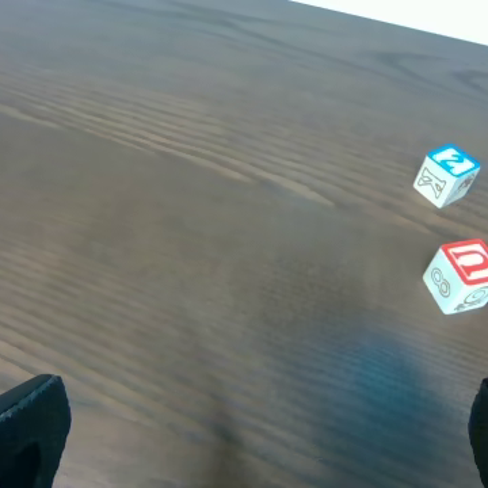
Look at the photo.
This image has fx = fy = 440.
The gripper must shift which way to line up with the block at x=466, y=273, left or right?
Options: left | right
right
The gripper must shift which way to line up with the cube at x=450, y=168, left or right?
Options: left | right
right
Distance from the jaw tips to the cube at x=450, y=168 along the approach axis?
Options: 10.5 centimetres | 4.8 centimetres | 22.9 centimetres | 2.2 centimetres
22.9 centimetres
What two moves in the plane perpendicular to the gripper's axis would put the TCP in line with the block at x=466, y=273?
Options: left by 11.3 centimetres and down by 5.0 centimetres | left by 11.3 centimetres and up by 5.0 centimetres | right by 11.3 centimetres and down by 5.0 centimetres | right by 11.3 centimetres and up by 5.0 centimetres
right by 11.3 centimetres and down by 5.0 centimetres
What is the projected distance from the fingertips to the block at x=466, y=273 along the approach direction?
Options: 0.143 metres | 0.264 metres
0.143 metres
